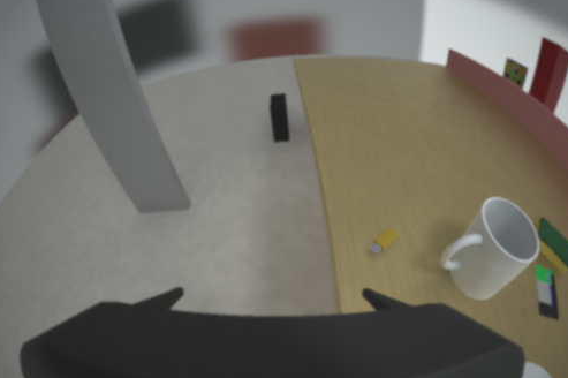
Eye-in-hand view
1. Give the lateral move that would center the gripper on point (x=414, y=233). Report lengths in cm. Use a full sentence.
The arm's lateral step to align the jaws with point (x=414, y=233) is 18.9 cm right.
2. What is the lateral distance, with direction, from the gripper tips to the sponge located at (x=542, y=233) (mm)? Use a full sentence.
The left-right offset of the sponge located at (x=542, y=233) with respect to the end effector is 430 mm right.
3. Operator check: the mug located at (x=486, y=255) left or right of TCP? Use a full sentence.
With the gripper as reference, the mug located at (x=486, y=255) sits to the right.
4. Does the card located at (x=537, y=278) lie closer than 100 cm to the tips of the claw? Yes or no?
yes
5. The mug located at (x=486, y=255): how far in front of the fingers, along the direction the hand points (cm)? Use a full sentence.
Only counting the approach direction, the mug located at (x=486, y=255) is forward of the fingertip plane by 4.3 cm.
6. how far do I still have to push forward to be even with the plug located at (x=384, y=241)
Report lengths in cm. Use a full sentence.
Measured along the approach axis, the fingertips are short of the plug located at (x=384, y=241) by 14.1 cm.
